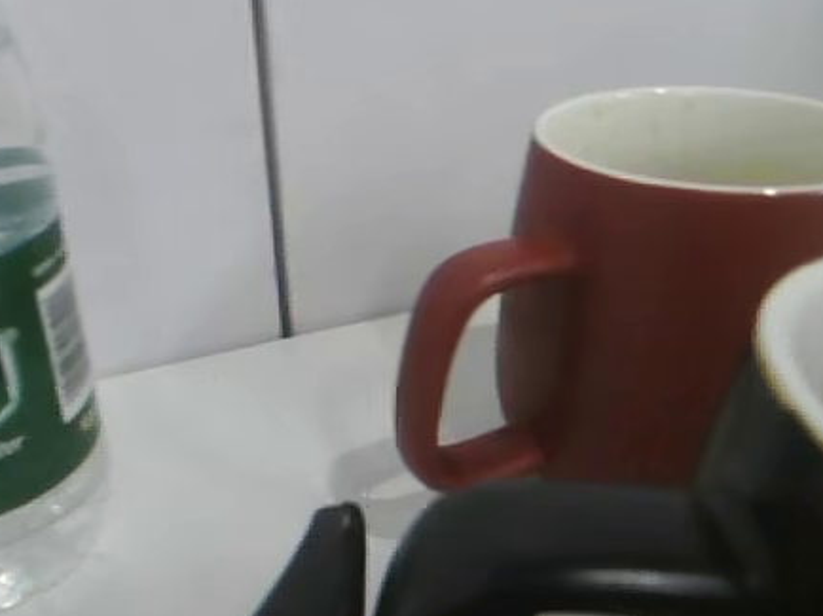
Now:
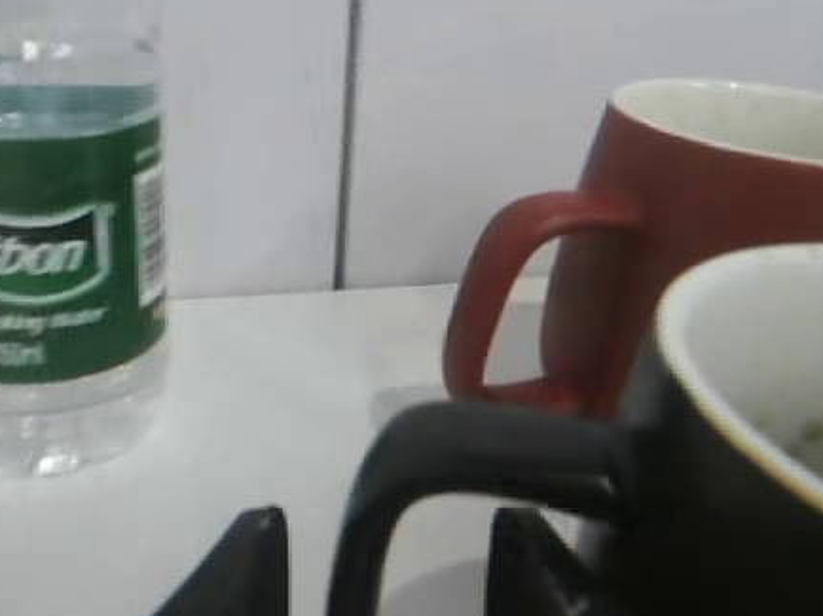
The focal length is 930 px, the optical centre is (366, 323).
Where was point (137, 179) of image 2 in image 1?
[39, 294]
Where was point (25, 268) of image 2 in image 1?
out of view
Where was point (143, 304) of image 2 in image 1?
[67, 420]
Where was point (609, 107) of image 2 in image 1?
[534, 143]
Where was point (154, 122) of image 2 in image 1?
[51, 228]
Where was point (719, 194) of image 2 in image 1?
[660, 233]
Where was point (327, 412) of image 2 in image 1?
[285, 489]
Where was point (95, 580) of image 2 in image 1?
out of view
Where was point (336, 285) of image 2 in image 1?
[284, 333]
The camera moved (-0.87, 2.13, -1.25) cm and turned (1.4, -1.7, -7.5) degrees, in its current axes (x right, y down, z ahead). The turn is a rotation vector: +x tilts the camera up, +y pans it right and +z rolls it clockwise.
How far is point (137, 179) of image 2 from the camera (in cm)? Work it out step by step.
Same point in image 1: (39, 294)
Lens distortion: small
Corrected for the turn = (39, 294) rotated by (-1.4, 1.7, 7.5) degrees = (75, 277)
Disparity in y = 277 - 179 = 98 px
Pixels from centre = 277 - 323 = -46 px
Depth = (focal length * move down - pixels from centre * move ahead) / disparity = (930 * 2.13 - (-46) * (-1.25)) / 98 = (1980.9 - 57.5) / 98 = 1923.4 / 98 = 19.6 cm
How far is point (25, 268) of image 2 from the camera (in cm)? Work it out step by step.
Same point in image 1: out of view, so can't triangulate
Depth ≈ 18.7 cm
